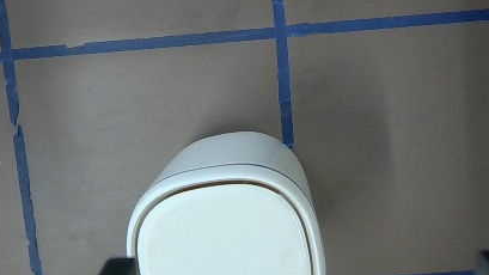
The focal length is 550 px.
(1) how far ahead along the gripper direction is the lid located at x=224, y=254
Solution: 197 mm
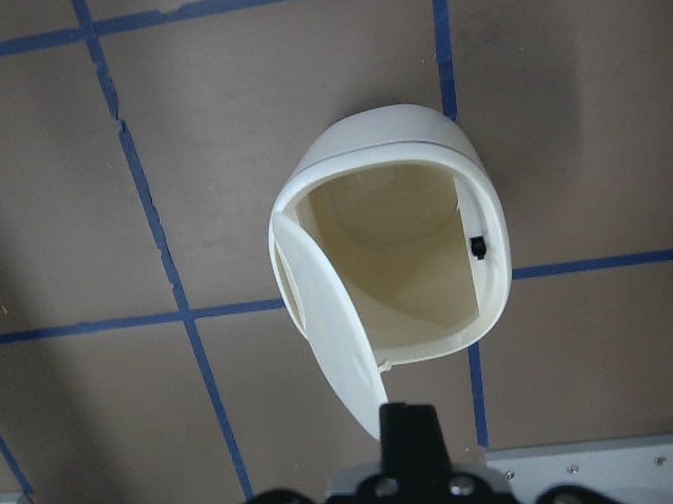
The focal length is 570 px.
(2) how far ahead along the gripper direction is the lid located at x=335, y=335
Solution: 87 mm
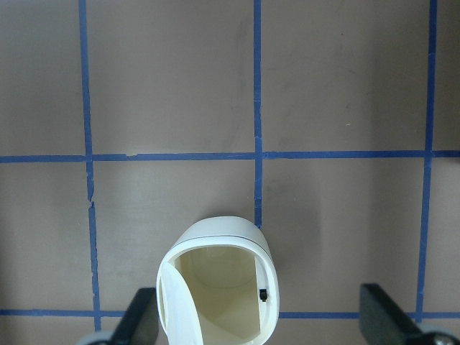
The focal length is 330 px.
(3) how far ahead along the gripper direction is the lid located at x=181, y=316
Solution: 172 mm
